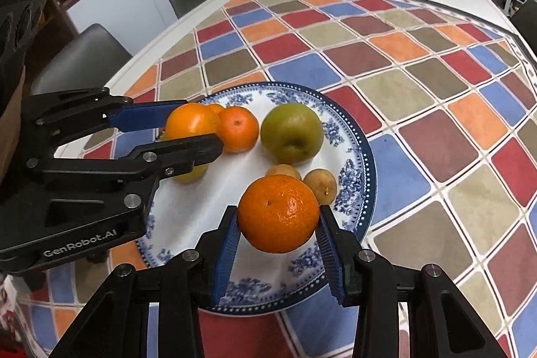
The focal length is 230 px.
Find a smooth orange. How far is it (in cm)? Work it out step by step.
Position in the image: (279, 213)
Edge pixels: (237, 213), (319, 213)
Size in the image = 319 − 237 = 82 px
Real size ≈ 4.0 cm
Depth = focal length × real size / size in the image = 230 × 4.0 / 82 = 11.2 cm
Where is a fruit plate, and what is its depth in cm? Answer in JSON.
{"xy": [265, 283], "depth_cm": 13.7}
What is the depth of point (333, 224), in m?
0.101
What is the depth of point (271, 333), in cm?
12.3
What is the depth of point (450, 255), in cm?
12.7
